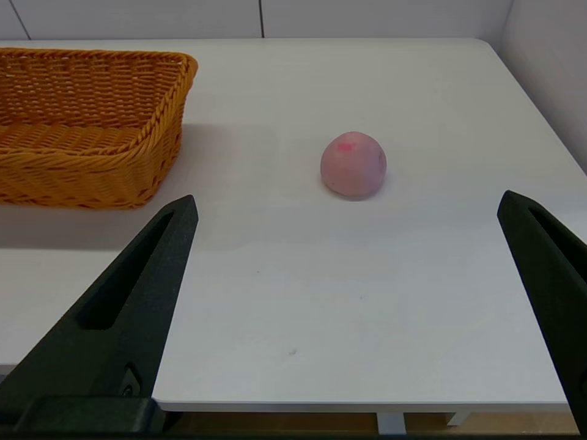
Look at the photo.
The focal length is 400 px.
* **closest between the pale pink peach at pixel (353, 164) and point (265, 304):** point (265, 304)
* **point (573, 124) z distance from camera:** 45.1 cm
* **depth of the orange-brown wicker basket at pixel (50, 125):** 48.3 cm
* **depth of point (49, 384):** 6.7 cm
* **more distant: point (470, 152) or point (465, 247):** point (470, 152)
